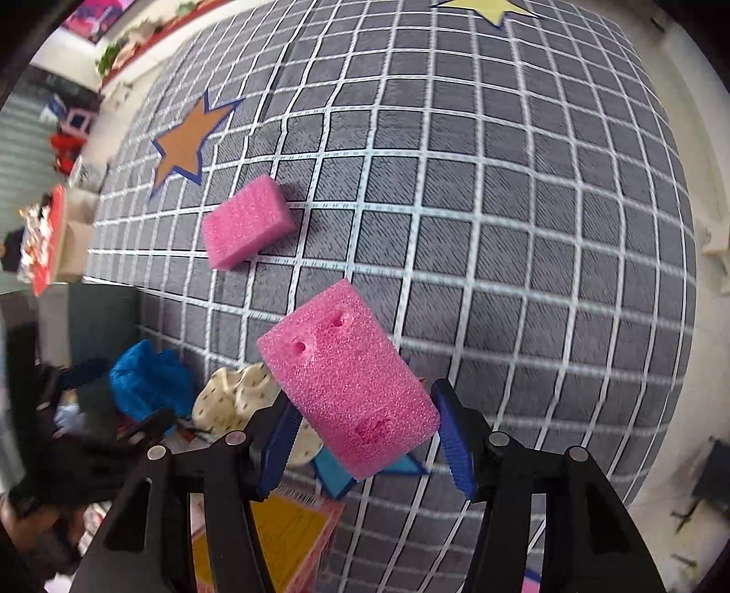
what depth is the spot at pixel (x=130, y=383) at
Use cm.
17.5 cm.
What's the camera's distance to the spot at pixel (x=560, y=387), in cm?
Estimated at 15.9 cm.
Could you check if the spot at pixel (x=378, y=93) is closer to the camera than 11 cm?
no
